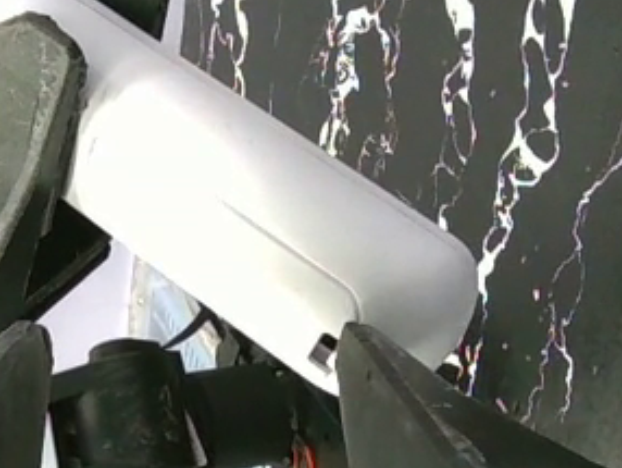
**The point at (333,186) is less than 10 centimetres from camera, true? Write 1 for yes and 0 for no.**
0

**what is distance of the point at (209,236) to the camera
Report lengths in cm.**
15.7 centimetres

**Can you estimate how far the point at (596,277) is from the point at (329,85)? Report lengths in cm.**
20.5 centimetres

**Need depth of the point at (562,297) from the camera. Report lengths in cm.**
34.4 centimetres

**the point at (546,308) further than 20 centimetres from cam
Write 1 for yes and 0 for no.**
1

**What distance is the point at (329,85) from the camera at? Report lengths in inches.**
19.0 inches

